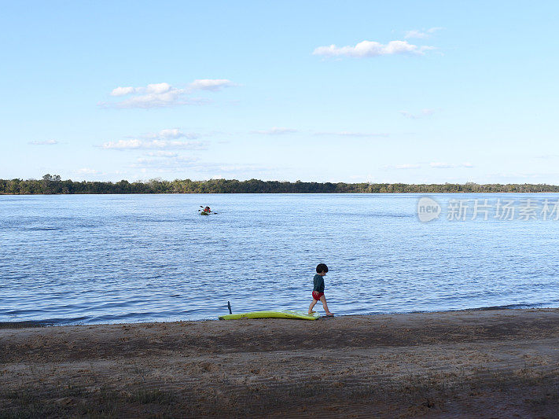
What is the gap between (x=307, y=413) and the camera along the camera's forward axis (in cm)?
803

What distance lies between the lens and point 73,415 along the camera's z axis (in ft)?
25.9

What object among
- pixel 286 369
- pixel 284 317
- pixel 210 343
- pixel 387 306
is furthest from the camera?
pixel 387 306

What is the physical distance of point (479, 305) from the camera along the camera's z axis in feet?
71.5

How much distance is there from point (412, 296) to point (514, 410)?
1568cm

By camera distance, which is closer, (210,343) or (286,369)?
(286,369)

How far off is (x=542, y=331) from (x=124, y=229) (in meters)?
60.0

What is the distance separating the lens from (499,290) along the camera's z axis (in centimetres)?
2577

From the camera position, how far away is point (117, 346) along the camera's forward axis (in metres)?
12.8

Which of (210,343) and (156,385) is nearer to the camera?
(156,385)

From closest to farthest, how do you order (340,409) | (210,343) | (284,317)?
(340,409), (210,343), (284,317)

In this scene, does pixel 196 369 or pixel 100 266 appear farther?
pixel 100 266

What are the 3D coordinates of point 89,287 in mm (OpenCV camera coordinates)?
(-9134, 3740, 25841)

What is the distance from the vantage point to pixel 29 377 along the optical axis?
393 inches

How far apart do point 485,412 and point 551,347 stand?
5120 millimetres

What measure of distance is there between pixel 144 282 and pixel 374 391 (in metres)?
20.3

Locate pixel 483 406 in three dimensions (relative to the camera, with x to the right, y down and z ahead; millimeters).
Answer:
(3128, 3010, 8261)

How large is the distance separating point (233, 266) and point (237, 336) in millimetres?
20197

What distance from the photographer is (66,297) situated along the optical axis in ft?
75.8

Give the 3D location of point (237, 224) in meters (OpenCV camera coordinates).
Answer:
(-6.25, 2.21, 79.29)

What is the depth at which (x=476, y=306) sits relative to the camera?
2139 centimetres

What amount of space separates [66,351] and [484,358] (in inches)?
361

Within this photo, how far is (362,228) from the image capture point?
71.4 m
